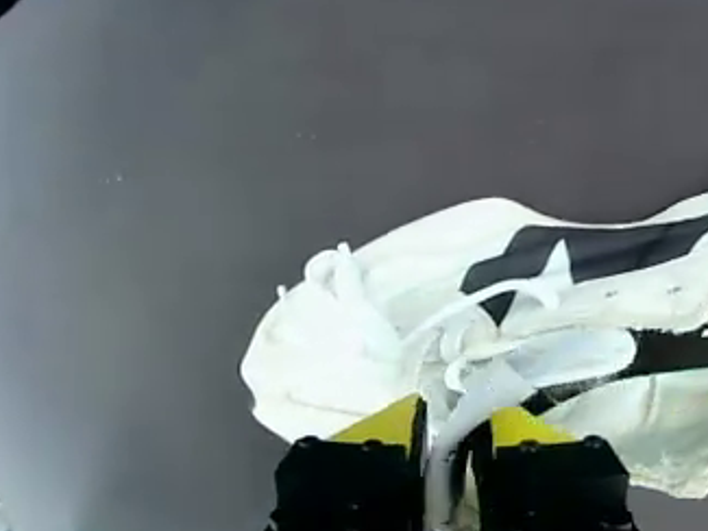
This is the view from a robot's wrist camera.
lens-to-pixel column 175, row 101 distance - 0.276 meters
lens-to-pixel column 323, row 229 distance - 0.240 meters
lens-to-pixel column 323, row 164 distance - 0.237 meters
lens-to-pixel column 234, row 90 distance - 0.257 meters
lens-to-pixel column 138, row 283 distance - 0.300 meters
